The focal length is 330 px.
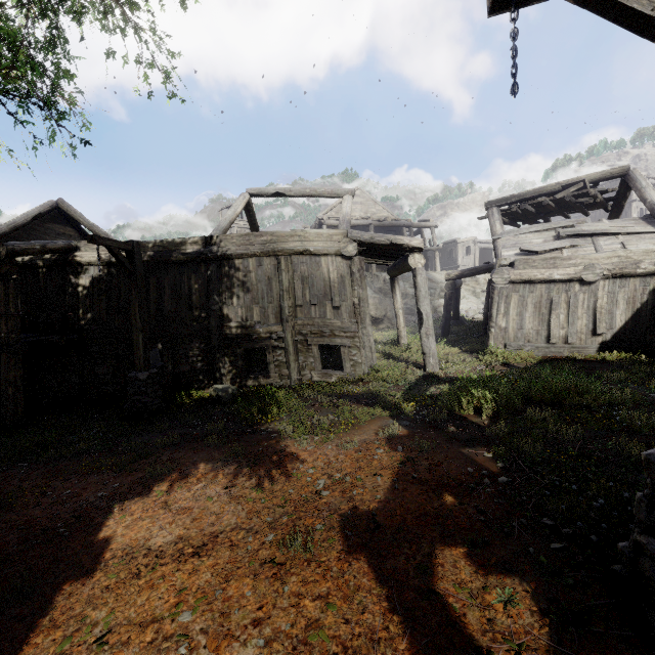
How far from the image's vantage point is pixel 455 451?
17.4 ft

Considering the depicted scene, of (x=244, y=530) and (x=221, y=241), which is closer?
(x=244, y=530)

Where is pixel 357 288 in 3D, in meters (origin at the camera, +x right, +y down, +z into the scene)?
(0.97, -1.27, 10.52)

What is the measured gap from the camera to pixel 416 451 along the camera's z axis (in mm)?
5445

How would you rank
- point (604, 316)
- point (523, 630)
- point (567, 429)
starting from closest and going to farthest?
point (523, 630)
point (567, 429)
point (604, 316)

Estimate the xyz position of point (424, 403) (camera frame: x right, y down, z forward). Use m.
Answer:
(2.16, 1.70, 7.32)

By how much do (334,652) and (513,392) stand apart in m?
6.25

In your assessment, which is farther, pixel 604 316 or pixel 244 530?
pixel 604 316

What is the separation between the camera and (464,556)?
10.6ft

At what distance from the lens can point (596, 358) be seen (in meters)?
9.95

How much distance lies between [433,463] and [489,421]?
2.03 meters

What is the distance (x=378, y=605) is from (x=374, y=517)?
1.14m

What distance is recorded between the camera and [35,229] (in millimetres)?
14742

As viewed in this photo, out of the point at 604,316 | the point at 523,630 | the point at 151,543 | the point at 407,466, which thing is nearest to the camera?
the point at 523,630

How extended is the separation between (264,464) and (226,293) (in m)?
6.65

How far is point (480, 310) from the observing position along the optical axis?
993 inches

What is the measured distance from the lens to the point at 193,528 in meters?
4.08

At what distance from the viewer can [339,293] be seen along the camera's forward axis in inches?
420

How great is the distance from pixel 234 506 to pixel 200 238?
8.83 meters

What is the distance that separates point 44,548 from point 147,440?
3097 millimetres

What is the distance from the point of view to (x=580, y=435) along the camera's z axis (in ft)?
17.5

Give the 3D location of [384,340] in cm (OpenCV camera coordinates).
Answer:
(320, 72, 1842)

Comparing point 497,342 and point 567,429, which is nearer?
point 567,429
